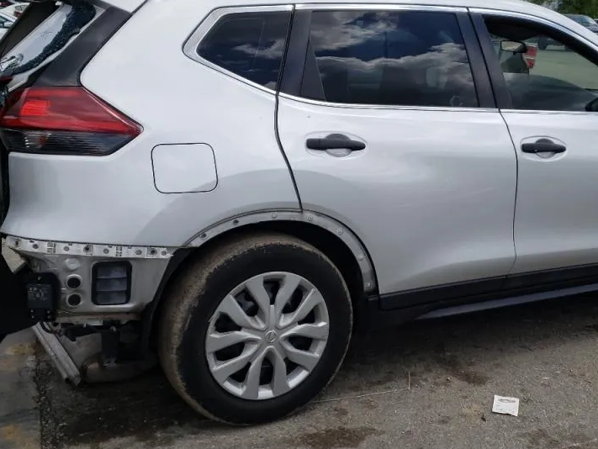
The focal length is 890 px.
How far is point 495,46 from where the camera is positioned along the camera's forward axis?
4024 millimetres

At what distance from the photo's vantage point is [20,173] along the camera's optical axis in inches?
130

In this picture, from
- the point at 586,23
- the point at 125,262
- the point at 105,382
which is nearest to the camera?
the point at 125,262

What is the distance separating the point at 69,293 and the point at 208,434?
83cm

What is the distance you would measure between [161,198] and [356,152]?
0.81 meters

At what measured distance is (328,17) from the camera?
371 cm

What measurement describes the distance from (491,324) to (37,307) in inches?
99.8

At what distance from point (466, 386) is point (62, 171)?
80.1 inches

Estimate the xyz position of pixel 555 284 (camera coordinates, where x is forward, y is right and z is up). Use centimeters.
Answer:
(424, 125, -29)

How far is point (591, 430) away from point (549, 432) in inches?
7.0

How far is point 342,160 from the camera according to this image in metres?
3.56

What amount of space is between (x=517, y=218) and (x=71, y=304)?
197 cm

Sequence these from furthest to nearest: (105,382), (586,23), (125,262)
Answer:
(586,23), (105,382), (125,262)

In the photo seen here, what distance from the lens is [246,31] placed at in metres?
3.56

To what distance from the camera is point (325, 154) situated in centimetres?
354

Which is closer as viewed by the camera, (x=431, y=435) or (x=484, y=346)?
(x=431, y=435)

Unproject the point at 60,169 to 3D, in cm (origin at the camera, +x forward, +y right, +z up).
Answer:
(323, -84, 20)

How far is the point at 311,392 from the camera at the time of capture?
372 cm

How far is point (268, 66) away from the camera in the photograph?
3574 millimetres

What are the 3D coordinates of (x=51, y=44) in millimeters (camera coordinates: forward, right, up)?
(3493, -951, 699)

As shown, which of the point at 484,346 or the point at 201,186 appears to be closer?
the point at 201,186

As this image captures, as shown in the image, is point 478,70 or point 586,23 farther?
point 586,23

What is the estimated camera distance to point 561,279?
13.9 ft
